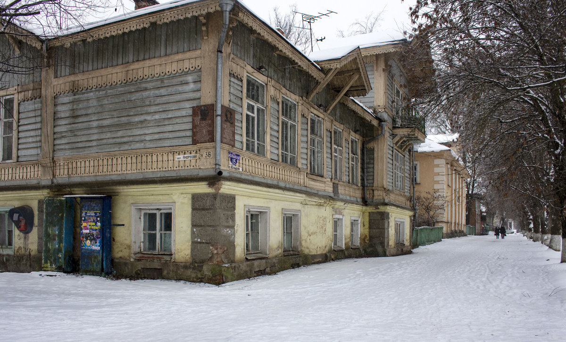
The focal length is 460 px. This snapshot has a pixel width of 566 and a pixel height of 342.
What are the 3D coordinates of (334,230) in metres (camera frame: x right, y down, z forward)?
(1.93, 2.24, 17.27)

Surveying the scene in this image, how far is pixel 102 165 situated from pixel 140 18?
3700mm

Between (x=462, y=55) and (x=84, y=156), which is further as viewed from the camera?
(x=84, y=156)

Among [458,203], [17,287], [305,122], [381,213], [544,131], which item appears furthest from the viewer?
[458,203]

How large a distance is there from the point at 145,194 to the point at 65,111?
3623 mm

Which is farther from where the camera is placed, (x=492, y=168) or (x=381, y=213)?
(x=381, y=213)

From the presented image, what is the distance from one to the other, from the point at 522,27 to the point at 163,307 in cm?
871

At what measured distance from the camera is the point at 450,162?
4209cm

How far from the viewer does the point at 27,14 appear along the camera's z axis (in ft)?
26.7

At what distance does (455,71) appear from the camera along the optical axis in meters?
10.2

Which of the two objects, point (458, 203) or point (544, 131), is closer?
point (544, 131)

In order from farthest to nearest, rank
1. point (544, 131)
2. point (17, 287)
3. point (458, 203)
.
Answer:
point (458, 203) → point (544, 131) → point (17, 287)

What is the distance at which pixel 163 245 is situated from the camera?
10.7 meters

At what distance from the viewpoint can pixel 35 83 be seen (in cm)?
1288

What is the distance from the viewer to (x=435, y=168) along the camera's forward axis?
125 feet

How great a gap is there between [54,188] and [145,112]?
3524 millimetres

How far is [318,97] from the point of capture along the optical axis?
15.8m

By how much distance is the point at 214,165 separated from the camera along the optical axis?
9.84m

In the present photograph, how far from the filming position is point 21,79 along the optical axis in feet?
43.3

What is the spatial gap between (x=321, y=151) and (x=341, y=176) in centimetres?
227

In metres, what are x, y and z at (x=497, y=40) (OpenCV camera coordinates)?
(4.68, -2.84, 9.98)

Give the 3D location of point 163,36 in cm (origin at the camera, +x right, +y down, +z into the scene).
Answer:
(-285, -320, 1091)

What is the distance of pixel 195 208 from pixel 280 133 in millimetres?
3942
